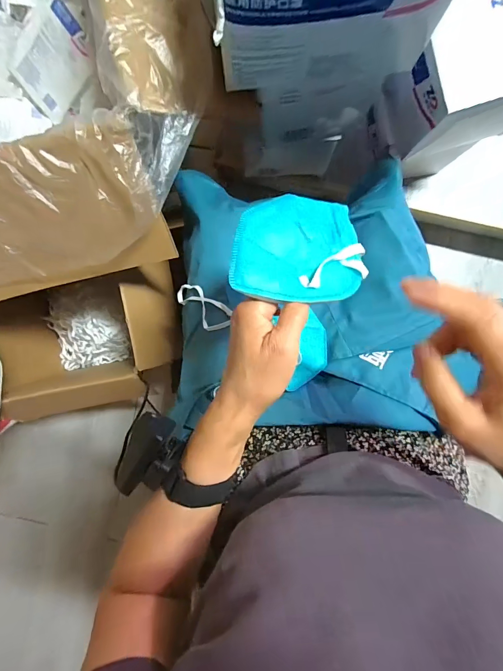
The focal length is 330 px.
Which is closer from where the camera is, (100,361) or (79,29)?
(79,29)

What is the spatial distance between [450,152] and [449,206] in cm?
25.3

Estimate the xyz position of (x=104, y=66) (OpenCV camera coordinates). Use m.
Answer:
(-0.180, -0.330, 0.410)

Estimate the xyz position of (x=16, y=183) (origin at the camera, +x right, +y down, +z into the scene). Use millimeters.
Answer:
(-308, -199, 438)

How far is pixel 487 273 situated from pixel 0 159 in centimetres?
108.8

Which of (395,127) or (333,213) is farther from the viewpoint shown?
(395,127)

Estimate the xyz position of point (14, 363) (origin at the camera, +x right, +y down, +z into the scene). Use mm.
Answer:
(-579, 68, 818)

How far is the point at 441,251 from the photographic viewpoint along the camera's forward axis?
0.942 metres

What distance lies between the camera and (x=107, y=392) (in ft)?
3.291

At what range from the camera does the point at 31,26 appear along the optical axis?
56.3cm

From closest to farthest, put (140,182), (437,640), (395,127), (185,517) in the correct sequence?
(437,640) → (185,517) → (140,182) → (395,127)

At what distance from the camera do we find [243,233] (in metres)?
0.270

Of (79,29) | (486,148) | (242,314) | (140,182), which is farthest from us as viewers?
(486,148)

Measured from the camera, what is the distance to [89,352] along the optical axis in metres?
0.862

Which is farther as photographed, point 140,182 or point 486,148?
point 486,148

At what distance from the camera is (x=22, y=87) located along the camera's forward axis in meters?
0.603

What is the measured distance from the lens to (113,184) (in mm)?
448

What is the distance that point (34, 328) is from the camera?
859 mm

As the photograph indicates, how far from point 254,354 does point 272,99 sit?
0.471m

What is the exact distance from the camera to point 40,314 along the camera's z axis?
86.7cm

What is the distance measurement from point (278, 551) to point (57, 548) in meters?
1.107

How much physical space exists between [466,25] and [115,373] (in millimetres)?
1067

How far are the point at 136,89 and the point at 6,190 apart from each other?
21.5 centimetres
